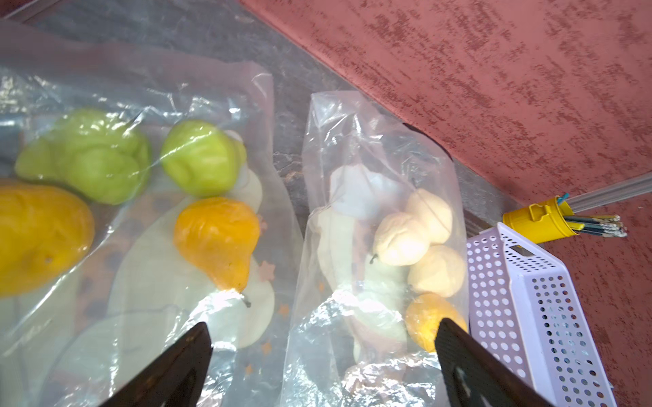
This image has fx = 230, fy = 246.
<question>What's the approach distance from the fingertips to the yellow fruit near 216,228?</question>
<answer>The yellow fruit near 216,228: 10.5 centimetres.</answer>
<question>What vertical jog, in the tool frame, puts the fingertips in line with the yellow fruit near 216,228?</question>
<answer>You'd move 2.0 centimetres down.</answer>
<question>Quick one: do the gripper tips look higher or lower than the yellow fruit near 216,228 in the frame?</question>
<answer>The gripper tips are lower in the frame.</answer>
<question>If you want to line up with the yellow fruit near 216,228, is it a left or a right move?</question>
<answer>Left!</answer>
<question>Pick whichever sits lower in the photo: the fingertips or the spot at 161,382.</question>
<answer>In the photo, the spot at 161,382 appears lower than the fingertips.</answer>
